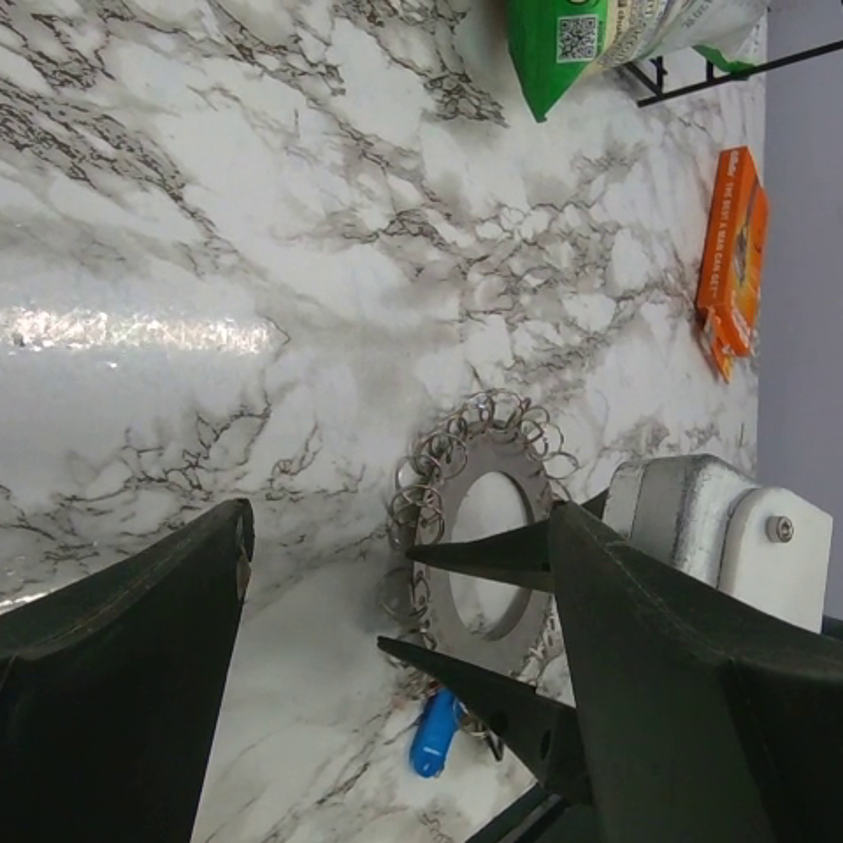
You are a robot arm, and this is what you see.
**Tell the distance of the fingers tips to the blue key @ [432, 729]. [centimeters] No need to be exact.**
My estimate: 21cm.

